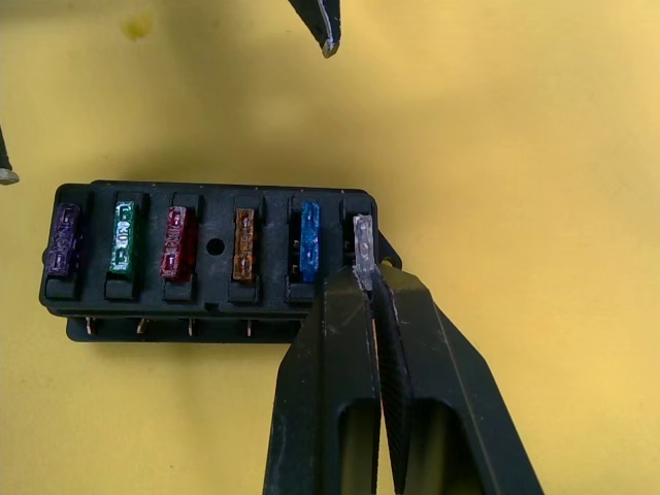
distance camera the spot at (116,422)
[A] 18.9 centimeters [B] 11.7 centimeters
[B]
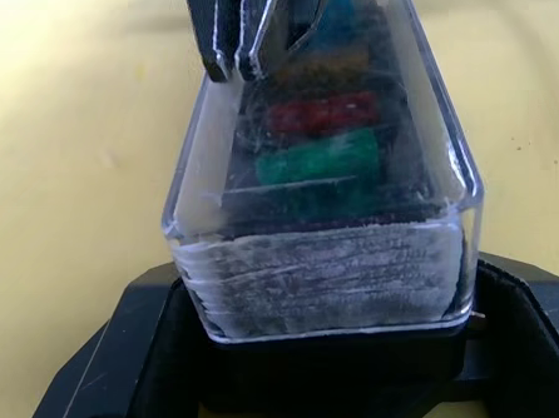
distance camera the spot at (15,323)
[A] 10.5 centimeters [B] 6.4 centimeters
[A]
